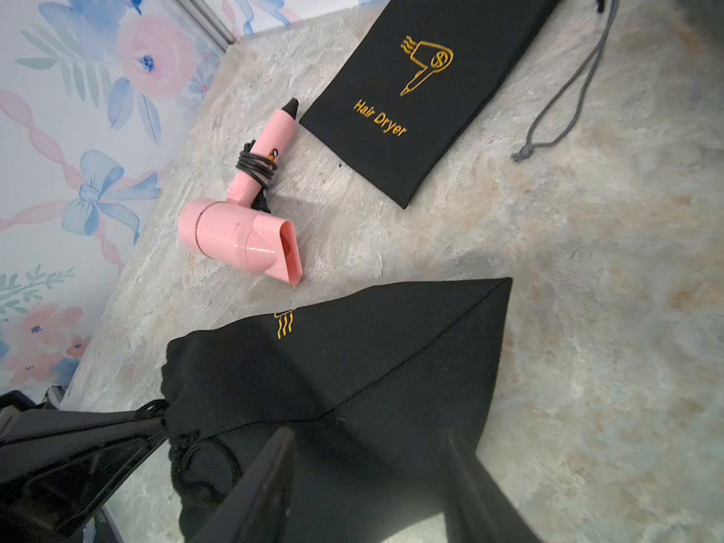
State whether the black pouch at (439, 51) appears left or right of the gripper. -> right
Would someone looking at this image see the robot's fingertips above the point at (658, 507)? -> yep
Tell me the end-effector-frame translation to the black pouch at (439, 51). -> 0.074 meters right, 0.141 meters up and 0.343 meters forward
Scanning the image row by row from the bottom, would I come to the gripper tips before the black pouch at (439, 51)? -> yep
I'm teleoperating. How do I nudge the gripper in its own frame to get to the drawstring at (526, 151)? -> 0.134 meters right, 0.057 meters up and 0.219 meters forward
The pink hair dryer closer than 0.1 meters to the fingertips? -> nope
